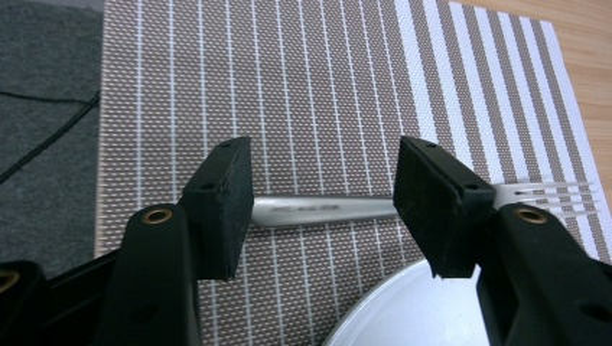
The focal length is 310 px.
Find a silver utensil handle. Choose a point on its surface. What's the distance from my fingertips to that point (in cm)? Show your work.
Where the fingertips would meet: at (320, 159), depth ≈ 10.8 cm
Silver utensil handle: at (279, 211), depth ≈ 13.3 cm
Forward = object depth - fingertip depth = 13.3 - 10.8 = 2.5 cm
Right of the fingertips ≈ -1.6 cm
Down from the fingertips ≈ 2.1 cm
Total distance = √(forward² + right² + down²) = √(2.5² + (-1.6)² + 2.1²) = 3.6 cm
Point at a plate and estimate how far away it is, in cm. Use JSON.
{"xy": [419, 310], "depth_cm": 14.5}
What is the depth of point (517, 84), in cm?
21.5
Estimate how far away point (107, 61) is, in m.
0.13
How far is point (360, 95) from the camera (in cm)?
16.9
